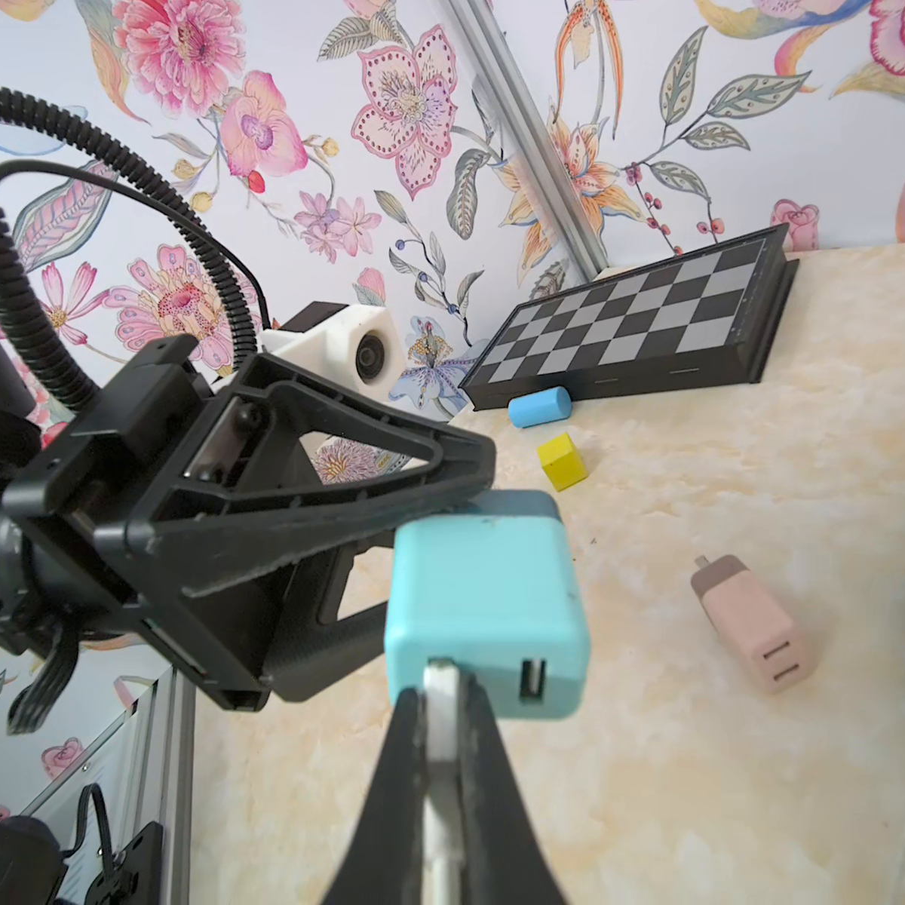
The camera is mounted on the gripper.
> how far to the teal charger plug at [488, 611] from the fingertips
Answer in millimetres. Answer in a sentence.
The teal charger plug at [488, 611] sits 23 mm from the gripper's fingertips.
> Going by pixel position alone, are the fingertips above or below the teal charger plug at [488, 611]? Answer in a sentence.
In the camera image, the fingertips are below the teal charger plug at [488, 611].
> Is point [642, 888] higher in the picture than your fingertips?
No.
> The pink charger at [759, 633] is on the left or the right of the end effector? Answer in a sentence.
In the photo, the pink charger at [759, 633] is found to the right of the gripper.
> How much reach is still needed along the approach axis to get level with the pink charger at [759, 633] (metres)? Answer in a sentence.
The remaining forward travel before the fingers are even with the pink charger at [759, 633] is 0.104 m.
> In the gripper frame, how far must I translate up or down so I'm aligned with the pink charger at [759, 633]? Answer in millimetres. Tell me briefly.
It's 87 mm down.
